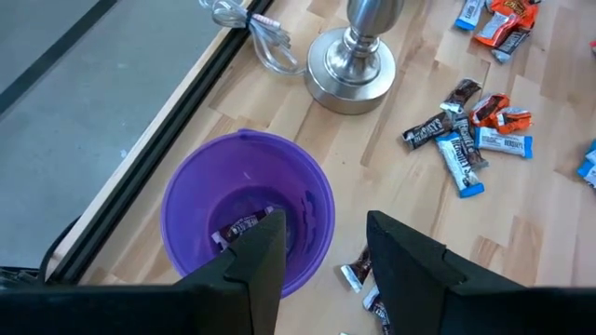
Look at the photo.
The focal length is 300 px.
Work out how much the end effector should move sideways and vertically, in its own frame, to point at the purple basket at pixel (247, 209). It's 7.7cm to the left and 11.7cm down in the gripper's frame.
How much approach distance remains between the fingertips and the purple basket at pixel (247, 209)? Looks like 23.6cm.
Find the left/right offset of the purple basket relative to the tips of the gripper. 7.7cm to the left, roughly.
